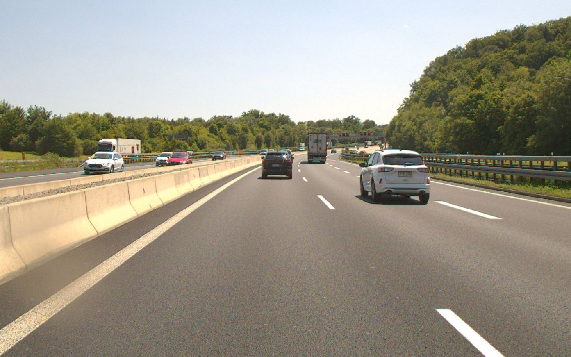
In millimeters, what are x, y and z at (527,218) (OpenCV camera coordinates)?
(5997, 936, 16465)

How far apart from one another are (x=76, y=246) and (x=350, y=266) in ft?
14.4

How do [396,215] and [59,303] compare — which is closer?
[59,303]

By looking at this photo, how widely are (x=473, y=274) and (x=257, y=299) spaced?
3232 mm

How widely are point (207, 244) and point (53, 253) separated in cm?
270

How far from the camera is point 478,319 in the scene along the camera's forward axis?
6.34 metres

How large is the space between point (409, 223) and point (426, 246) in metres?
3.94

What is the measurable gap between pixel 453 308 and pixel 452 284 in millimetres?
1257

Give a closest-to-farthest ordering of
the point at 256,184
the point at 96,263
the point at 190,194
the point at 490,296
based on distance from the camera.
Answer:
the point at 490,296, the point at 96,263, the point at 190,194, the point at 256,184

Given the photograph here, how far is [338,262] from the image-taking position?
30.8 feet

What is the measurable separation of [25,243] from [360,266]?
447 cm

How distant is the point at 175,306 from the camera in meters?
6.62

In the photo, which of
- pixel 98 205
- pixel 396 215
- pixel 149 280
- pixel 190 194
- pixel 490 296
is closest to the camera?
pixel 490 296

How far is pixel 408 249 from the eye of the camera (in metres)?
10.8

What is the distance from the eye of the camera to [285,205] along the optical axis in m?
19.3

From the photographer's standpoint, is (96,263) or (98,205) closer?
(96,263)

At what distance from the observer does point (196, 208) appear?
1798 cm

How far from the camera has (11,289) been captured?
733 cm

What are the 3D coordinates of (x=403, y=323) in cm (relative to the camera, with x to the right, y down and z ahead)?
(108, 125, 610)

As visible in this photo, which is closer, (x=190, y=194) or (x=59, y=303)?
(x=59, y=303)

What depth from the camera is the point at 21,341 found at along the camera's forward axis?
211 inches

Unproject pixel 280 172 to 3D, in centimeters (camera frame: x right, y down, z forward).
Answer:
(-31, -34, 3740)

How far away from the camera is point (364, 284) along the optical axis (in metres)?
7.88
